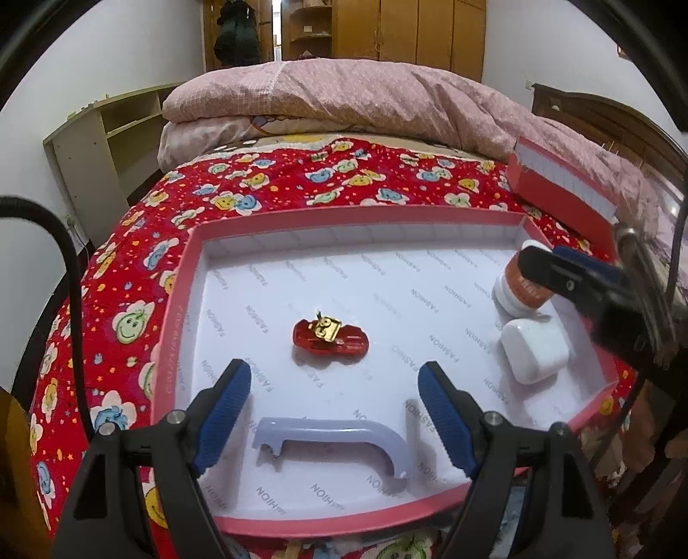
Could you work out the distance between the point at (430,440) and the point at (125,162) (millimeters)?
1788 mm
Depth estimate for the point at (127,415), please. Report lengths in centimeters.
10.9 cm
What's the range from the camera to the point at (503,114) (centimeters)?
48.2 cm
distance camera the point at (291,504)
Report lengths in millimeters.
94 mm
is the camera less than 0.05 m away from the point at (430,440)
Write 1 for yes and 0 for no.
0
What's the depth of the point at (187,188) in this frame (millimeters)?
312 mm
